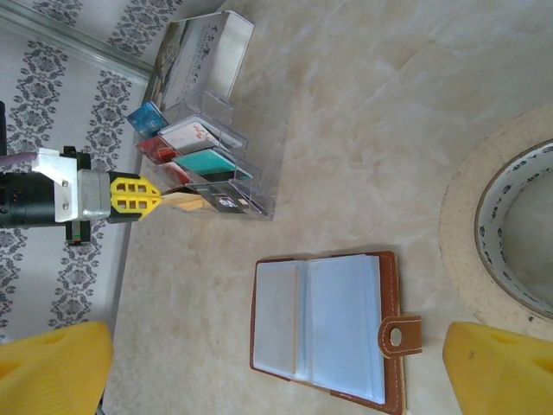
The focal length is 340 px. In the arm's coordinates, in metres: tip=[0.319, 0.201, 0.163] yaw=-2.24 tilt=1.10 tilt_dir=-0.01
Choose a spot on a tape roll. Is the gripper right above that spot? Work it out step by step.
Tape roll: at (462, 233)
Going straight down, the gripper lands at: (489, 331)
Error right in the picture ~ 0.010 m (measured in the arm's xy plane; from this camera angle, the point appears left of the landing spot)
Error up in the picture ~ 0.047 m
Picture right, in the arm's axes = (cos(yaw), sin(yaw)) = (cos(-2.24), sin(-2.24)) = (-0.620, -0.784)
Picture up, in the arm's axes = (-sin(yaw), cos(yaw)) = (0.784, -0.620)
Move = error right * picture right + error up * picture up = 0.010 * (-0.620, -0.784) + 0.047 * (0.784, -0.620) = (0.031, -0.037) m
Goal = tip + move = (0.319, 0.201) + (0.031, -0.037) = (0.350, 0.164) m
Length of the move = sqrt(0.031**2 + (-0.037)**2) = 0.048 m
Lined up (within 0.02 m)? 0.048 >= 0.02, so no
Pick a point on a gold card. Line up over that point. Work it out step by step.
Gold card: at (183, 201)
Going straight down, the gripper lands at: (489, 331)
Error right in the picture ~ -0.308 m
Error up in the picture ~ 0.153 m
Picture right, in the arm's axes = (cos(yaw), sin(yaw)) = (cos(-2.24), sin(-2.24)) = (-0.620, -0.784)
Picture up, in the arm's axes = (-sin(yaw), cos(yaw)) = (0.784, -0.620)
Move = error right * picture right + error up * picture up = -0.308 * (-0.620, -0.784) + 0.153 * (0.784, -0.620) = (0.311, 0.147) m
Goal = tip + move = (0.319, 0.201) + (0.311, 0.147) = (0.630, 0.348) m
Length of the move = sqrt(0.311**2 + 0.147**2) = 0.344 m
Lined up already (within 0.02 m)? 0.344 >= 0.02, so no
